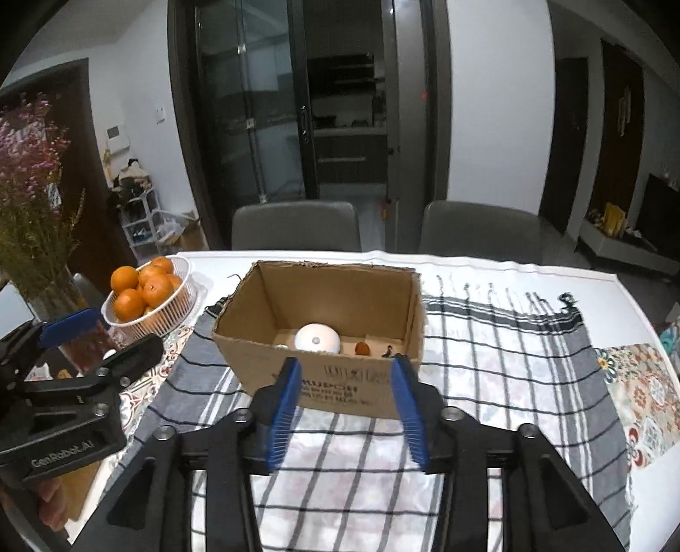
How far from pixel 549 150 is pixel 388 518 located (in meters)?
1.65

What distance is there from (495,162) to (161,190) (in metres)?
2.09

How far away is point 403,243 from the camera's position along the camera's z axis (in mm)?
1812

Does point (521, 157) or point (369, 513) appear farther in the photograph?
point (521, 157)

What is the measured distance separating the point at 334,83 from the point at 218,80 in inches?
81.91

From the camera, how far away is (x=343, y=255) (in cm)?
66.9

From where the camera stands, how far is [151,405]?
12.68 inches

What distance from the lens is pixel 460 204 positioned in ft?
2.14

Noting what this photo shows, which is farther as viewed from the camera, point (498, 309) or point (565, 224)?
point (565, 224)

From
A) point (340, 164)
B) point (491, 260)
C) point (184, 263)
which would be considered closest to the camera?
point (184, 263)

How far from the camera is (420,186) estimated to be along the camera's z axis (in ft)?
5.08

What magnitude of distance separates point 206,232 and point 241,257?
4.038 ft

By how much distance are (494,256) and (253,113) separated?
1433 millimetres

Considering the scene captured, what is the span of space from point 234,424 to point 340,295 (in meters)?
0.32

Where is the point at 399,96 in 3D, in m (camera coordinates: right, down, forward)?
(0.328, -1.016, 1.250)

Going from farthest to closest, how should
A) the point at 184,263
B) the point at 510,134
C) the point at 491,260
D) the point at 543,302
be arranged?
the point at 510,134, the point at 491,260, the point at 184,263, the point at 543,302

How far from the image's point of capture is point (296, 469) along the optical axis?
27.2 cm

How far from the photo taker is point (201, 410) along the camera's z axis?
341 mm

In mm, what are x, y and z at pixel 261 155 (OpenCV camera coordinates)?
(-468, -725, 1459)

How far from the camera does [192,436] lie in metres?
0.07

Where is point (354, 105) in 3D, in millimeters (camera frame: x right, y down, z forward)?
(180, -2220, 2998)

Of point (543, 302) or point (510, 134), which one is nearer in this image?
point (543, 302)

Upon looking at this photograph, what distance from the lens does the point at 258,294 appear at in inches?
15.33
